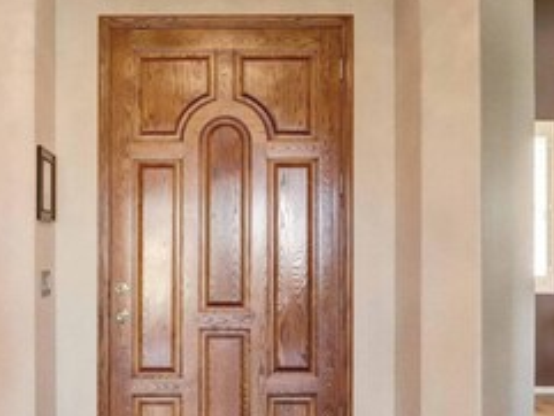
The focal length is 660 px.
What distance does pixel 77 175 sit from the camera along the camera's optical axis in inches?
133

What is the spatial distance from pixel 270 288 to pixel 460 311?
98 cm

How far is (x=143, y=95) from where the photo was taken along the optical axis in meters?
3.48

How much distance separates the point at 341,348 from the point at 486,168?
1.17 m

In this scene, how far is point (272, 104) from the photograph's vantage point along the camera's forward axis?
355 centimetres

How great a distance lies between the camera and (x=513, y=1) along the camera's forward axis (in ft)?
10.8

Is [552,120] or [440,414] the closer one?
[440,414]

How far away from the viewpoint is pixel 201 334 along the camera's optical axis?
346 cm

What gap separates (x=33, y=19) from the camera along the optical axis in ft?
9.76

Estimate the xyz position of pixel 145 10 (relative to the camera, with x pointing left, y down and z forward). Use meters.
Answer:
(0.70, -1.03, 3.48)

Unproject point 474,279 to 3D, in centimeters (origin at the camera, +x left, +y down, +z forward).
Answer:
(-85, 32, 299)

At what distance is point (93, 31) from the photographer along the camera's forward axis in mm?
3435

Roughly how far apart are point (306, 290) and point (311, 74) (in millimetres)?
1146

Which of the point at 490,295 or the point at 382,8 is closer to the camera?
the point at 490,295

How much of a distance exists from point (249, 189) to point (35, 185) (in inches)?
44.1

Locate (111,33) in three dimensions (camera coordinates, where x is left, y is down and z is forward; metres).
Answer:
(0.88, -0.92, 3.47)

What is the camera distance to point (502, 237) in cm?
311

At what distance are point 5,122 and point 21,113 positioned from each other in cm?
8

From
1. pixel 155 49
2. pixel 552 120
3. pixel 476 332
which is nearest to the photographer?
pixel 476 332

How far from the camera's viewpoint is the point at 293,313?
3.51m

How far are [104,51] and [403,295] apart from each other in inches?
78.1

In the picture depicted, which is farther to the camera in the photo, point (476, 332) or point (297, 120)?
point (297, 120)

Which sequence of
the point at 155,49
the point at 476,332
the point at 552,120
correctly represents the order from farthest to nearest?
1. the point at 552,120
2. the point at 155,49
3. the point at 476,332
